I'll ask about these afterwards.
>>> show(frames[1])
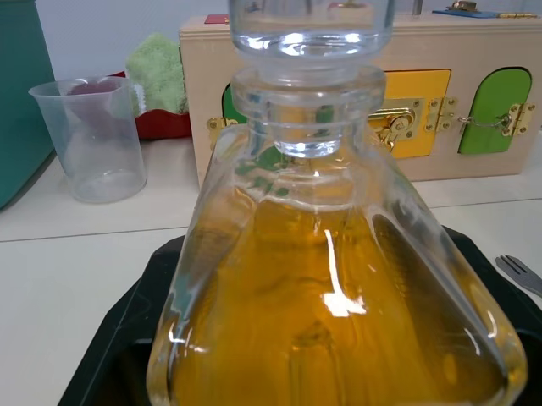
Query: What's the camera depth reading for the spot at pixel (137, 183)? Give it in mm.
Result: About 294 millimeters
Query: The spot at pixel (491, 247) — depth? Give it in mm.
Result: About 231 millimeters
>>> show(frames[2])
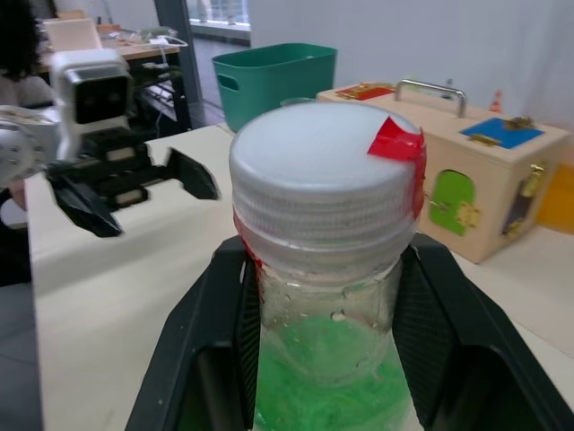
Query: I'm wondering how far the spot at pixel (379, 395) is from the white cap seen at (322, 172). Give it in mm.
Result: About 68 millimeters
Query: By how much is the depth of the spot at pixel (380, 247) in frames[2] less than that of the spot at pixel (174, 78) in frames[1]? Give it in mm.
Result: 374 millimeters
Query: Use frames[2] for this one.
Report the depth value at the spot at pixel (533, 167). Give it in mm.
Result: About 356 millimeters
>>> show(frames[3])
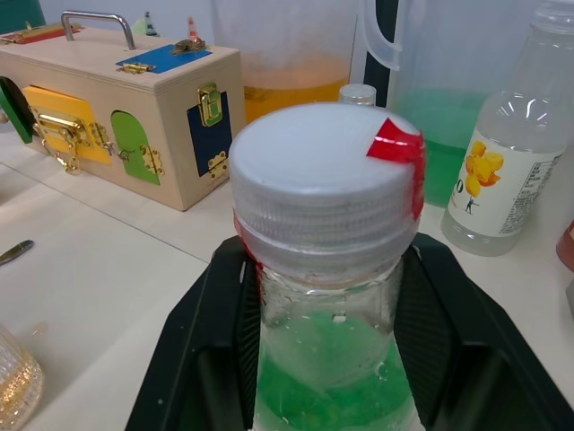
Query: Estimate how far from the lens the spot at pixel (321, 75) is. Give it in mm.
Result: About 386 millimeters
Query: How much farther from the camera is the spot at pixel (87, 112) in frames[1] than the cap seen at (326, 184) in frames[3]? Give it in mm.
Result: 191 millimeters
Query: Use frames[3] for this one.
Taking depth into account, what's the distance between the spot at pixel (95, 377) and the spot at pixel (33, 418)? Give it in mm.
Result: About 36 millimeters
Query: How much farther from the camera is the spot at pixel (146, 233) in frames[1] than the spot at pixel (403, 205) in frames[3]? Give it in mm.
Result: 186 millimeters
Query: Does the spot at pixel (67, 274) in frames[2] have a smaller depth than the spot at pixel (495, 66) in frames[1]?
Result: No
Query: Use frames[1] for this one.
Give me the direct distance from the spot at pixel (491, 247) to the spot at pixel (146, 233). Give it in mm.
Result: About 248 millimeters
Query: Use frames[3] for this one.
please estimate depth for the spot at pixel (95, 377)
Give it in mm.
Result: About 228 millimeters
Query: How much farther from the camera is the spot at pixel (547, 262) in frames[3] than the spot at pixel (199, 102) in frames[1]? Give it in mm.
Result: 49 millimeters
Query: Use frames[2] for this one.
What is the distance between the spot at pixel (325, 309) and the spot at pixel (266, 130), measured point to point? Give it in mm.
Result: About 39 millimeters
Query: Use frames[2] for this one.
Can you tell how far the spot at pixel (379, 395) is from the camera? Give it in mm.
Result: About 94 millimeters
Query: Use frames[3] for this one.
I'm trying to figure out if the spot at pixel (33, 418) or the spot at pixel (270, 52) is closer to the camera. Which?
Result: The spot at pixel (33, 418)
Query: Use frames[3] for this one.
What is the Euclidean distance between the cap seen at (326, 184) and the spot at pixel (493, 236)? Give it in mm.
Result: About 288 millimeters
